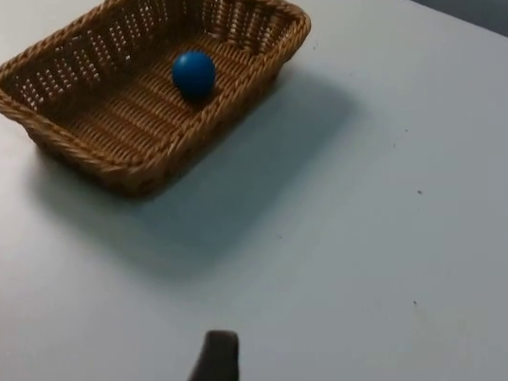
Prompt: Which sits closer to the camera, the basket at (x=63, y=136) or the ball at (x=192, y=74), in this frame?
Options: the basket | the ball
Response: the basket

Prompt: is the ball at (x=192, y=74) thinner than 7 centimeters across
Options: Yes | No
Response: Yes

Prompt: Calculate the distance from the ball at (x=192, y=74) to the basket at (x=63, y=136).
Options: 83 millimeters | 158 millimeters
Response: 158 millimeters

